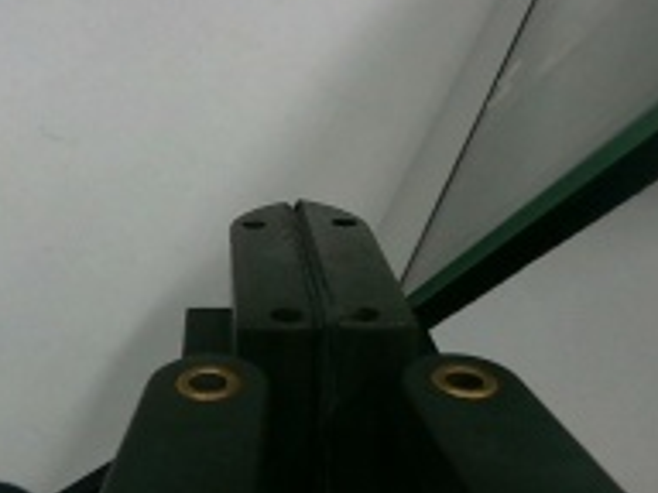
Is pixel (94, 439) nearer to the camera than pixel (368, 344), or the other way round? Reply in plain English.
Pixel (368, 344) is in front.
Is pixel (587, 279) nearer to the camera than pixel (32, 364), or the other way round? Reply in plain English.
Pixel (32, 364) is in front.
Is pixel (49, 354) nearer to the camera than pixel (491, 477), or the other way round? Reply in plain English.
Pixel (491, 477) is in front.
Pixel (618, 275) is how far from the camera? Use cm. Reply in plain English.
That's 14.3cm.
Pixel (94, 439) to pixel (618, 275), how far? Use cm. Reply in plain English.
9.8cm
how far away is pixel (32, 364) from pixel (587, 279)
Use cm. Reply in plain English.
Somewhere around 9.8cm.
